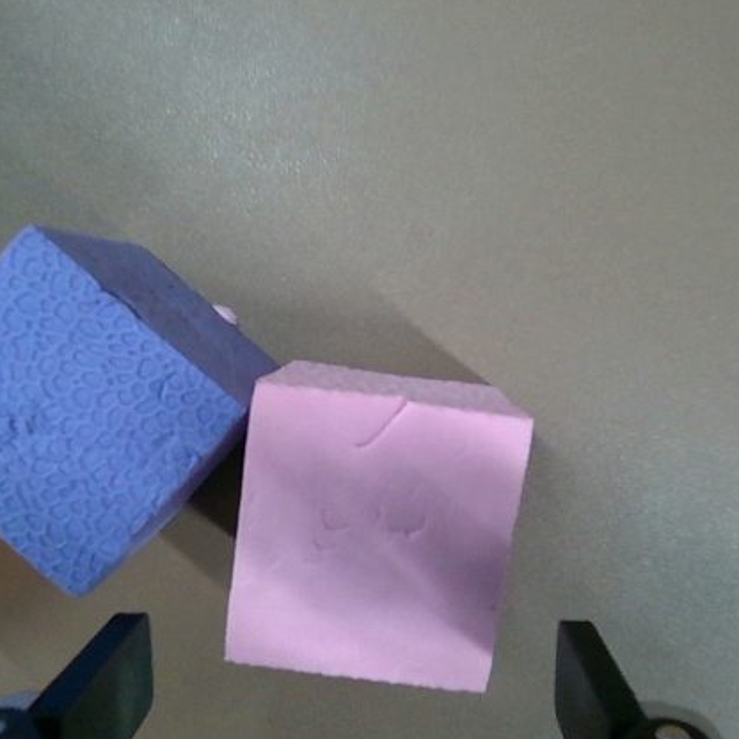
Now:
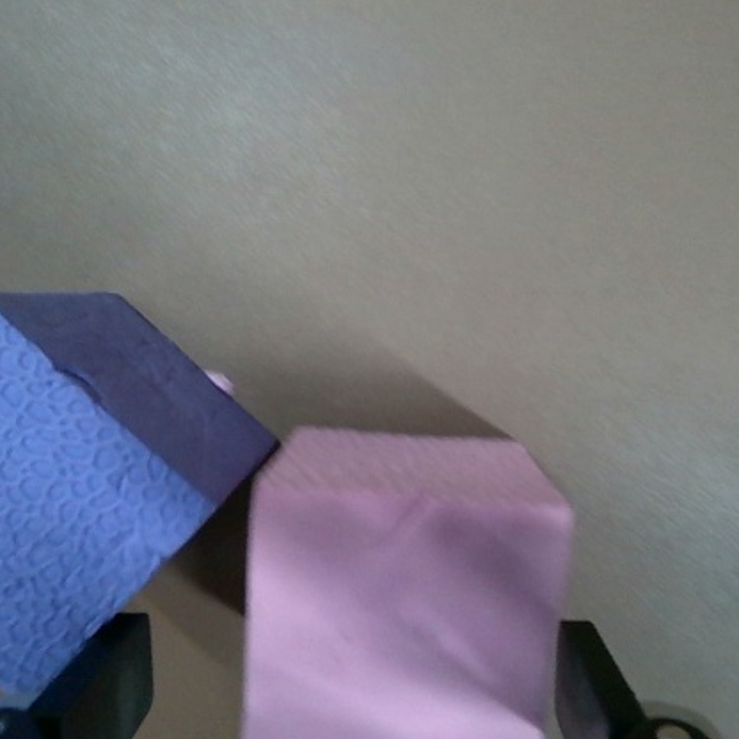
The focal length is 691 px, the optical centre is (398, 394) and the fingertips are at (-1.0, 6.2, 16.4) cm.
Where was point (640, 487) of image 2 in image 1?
[605, 438]
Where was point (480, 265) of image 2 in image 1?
[468, 223]
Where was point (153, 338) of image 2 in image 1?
[177, 284]
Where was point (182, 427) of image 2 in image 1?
[210, 350]
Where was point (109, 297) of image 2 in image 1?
[136, 247]
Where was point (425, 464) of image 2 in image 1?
[406, 388]
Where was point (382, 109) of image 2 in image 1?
[389, 74]
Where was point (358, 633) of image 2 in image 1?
[337, 523]
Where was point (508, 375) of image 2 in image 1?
[489, 325]
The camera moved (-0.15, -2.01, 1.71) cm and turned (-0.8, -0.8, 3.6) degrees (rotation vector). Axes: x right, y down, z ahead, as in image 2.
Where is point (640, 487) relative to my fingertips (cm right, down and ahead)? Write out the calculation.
In image 1: (605, 438)
Lens distortion: small
Without the rotation = (605, 438) rotated by (0.8, 0.8, -3.6) degrees = (617, 415)
Shift in y = 415 - 487 = -72 px
Pixels from centre = 415 - 394 = 21 px
Depth = (focal length * move down - pixels from centre * move ahead) / shift = (691 * (-2.01) - 21 * 1.71) / (-72) = (-1388.91 - 35.91) / (-72) = -1424.82 / (-72) = 19.8 cm
Right of the camera = (x - centre x) * depth / focal length = (640 - 398) * 19.8 / 691 = 6.9 cm
Down from the camera = (y - centre y) * depth / focal length = (487 - 394) * 19.8 / 691 = 2.7 cm
From the fingertips = (right, down, depth) - fingertips = (6.9, 2.7, 19.8) - (-1.0, 6.2, 16.4) = (7.9, -3.5, 3.4) cm
Would the fingertips close on that exact spot? no
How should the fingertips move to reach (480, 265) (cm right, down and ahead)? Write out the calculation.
In image 1: (468, 223)
Lens distortion: small
Without the rotation = (468, 223) rotated by (0.8, 0.8, -3.6) degrees = (467, 208)
Shift in y = 208 - 265 = -57 px
Pixels from centre = 208 - 394 = -186 px
Depth = (focal length * move down - pixels from centre * move ahead) / shift = (691 * (-2.01) - (-186) * 1.71) / (-57) = (-1388.91 - (-318.06)) / (-57) = -1070.85 / (-57) = 18.8 cm
Right of the camera = (x - centre x) * depth / focal length = (480 - 398) * 18.8 / 691 = 2.2 cm
Down from the camera = (y - centre y) * depth / focal length = (265 - 394) * 18.8 / 691 = -3.5 cm
From the fingertips = (right, down, depth) - fingertips = (2.2, -3.5, 18.8) - (-1.0, 6.2, 16.4) = (3.2, -9.7, 2.4) cm
Would the fingertips close on that exact spot? no
